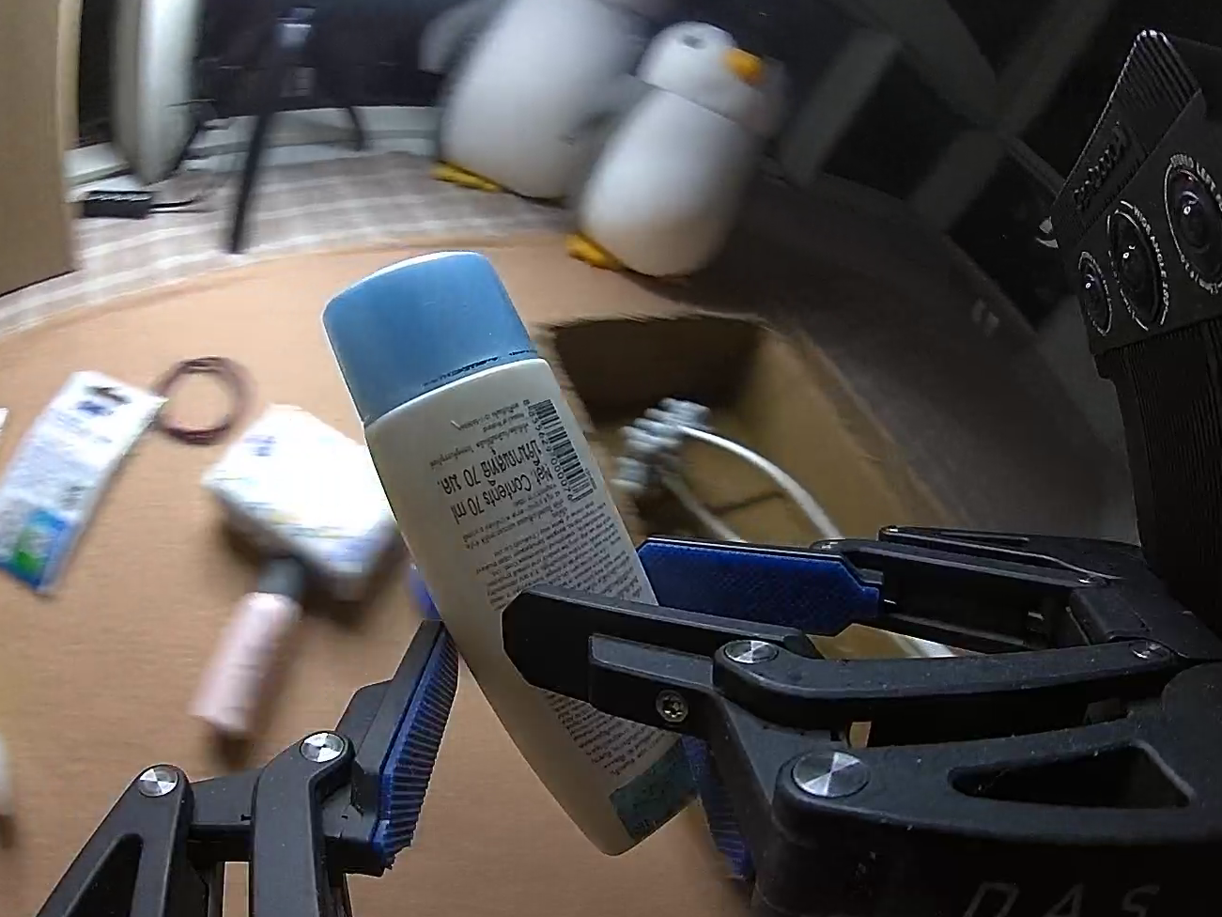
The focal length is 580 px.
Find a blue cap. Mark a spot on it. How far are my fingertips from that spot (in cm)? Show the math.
Where the fingertips would meet: at (561, 638), depth ≈ 13.1 cm
Blue cap: at (431, 320), depth ≈ 11.0 cm
Ahead = object depth - fingertip depth = 11.0 - 13.1 = -2.1 cm
Right of the fingertips ≈ -2.6 cm
Down from the fingertips ≈ -6.8 cm
Distance = √(ahead² + right² + down²) = √((-2.1)² + (-2.6)² + (-6.8)²) = 7.6 cm
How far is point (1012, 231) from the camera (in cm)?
105.1
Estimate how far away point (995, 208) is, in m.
1.065
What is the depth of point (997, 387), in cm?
70.6
